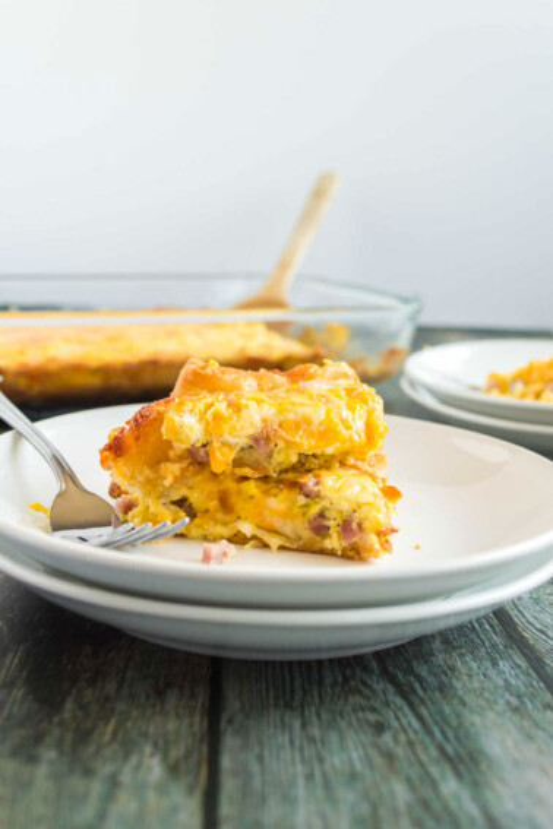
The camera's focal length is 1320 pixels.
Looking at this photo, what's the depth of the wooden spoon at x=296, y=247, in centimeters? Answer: 94.0 centimeters
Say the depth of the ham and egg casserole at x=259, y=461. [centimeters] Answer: 50.7 centimeters
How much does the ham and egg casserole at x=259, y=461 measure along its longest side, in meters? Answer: 0.108 meters
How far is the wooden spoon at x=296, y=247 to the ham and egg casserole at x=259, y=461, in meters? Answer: 0.454 meters
